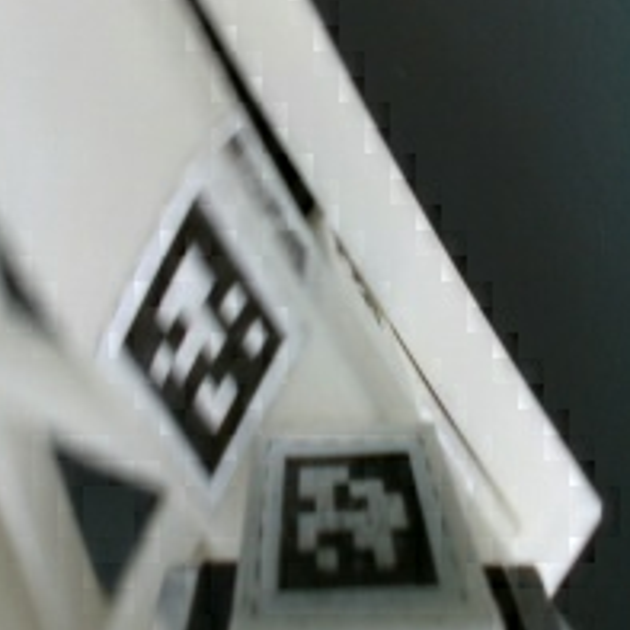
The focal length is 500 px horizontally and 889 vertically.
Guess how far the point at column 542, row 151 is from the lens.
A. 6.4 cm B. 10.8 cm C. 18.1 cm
C
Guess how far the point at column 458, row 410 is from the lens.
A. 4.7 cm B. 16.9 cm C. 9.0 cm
B
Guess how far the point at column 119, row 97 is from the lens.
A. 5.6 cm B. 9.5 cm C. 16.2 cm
B
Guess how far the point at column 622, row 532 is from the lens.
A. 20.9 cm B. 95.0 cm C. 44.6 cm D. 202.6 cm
A
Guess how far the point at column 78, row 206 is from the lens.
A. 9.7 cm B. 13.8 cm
A
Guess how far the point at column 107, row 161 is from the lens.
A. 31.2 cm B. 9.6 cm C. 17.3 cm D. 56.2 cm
B
